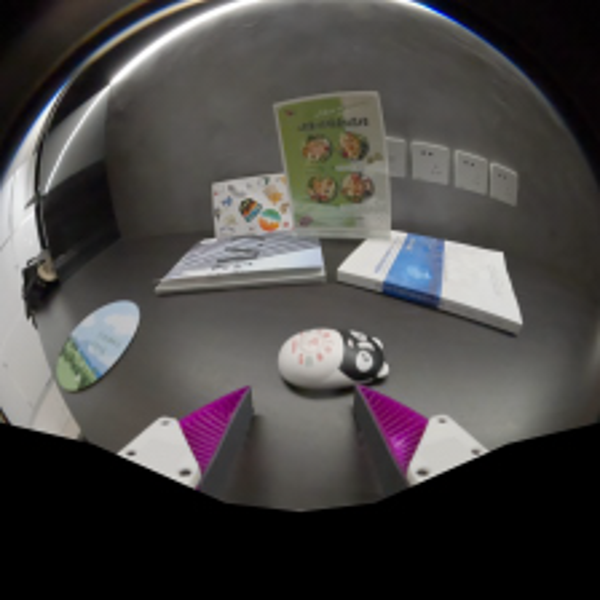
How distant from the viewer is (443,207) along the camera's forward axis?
428 millimetres

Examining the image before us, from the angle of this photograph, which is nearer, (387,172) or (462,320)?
(462,320)

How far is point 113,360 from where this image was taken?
0.23 m

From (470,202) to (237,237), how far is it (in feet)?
1.86

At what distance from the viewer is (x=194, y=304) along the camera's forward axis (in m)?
0.34

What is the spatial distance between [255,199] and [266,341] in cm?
40.2

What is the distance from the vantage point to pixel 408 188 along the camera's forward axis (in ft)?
1.43

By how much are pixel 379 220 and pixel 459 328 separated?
0.27 m

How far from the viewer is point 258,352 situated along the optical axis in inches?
9.91

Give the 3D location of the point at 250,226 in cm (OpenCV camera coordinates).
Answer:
(-12.4, -18.1, 55.4)

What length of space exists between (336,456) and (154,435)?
132mm

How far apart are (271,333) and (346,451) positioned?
163 mm

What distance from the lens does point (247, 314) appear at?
311mm

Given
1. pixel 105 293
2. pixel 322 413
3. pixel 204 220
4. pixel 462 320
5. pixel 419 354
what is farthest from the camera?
pixel 204 220

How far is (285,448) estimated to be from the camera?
0.16m

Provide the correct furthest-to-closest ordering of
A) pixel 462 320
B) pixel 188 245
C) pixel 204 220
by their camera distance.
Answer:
pixel 204 220
pixel 188 245
pixel 462 320

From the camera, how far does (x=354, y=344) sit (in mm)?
209

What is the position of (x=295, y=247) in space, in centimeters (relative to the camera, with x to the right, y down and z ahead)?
(-0.9, -10.1, 45.3)

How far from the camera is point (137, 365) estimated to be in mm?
234

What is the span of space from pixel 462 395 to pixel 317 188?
431 millimetres

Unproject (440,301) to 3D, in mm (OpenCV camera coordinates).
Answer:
(189, 3, 276)

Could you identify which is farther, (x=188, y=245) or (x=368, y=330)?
(x=188, y=245)

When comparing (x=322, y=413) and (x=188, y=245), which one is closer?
(x=322, y=413)
